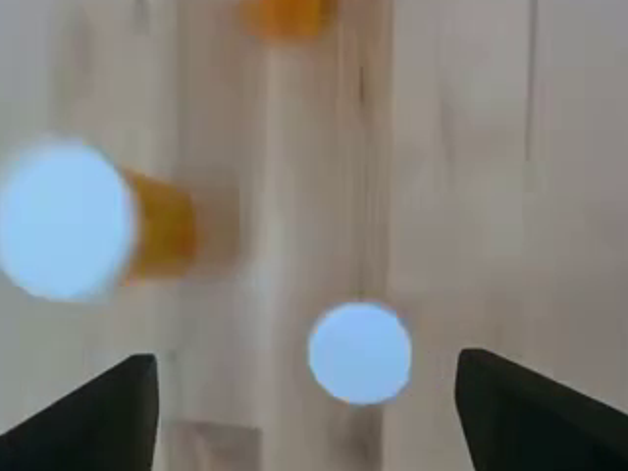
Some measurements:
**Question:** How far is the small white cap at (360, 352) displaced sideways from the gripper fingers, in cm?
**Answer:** My estimate is 1.9 centimetres to the right.

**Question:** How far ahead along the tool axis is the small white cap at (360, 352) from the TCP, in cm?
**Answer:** Approximately 4.9 centimetres.

